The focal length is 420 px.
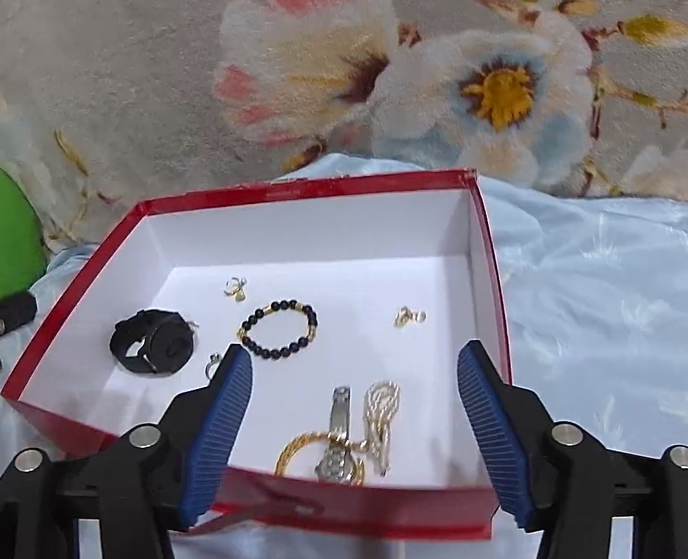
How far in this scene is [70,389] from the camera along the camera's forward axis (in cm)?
28.8

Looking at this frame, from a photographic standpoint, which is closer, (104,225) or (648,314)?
(648,314)

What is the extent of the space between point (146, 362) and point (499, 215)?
33.1 centimetres

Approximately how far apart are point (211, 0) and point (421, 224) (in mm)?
265

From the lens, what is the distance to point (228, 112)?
1.212 ft

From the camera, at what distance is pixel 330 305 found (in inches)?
14.12

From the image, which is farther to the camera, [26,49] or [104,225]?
[104,225]

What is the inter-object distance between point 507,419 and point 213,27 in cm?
36.0

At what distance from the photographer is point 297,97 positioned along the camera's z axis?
1.148ft

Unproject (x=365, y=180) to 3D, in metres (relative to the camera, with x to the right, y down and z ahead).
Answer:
(0.017, -0.080, 0.335)

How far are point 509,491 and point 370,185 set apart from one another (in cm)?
29.0

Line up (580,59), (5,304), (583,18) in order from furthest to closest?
(580,59) > (583,18) > (5,304)

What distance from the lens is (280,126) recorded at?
0.38 m

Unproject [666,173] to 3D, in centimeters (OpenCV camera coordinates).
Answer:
(34.0, -10.6, 34.1)

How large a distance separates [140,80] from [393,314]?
32.5cm

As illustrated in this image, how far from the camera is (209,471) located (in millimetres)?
79

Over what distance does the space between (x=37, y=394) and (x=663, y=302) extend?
50.4 centimetres

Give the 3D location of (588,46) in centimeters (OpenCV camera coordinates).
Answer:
(20.6, -19.3, 27.3)

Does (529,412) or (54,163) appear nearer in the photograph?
(529,412)

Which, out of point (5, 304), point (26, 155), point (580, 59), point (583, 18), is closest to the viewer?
point (5, 304)

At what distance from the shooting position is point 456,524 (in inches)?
7.63

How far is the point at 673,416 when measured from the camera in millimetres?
226

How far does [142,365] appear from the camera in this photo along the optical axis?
0.32m
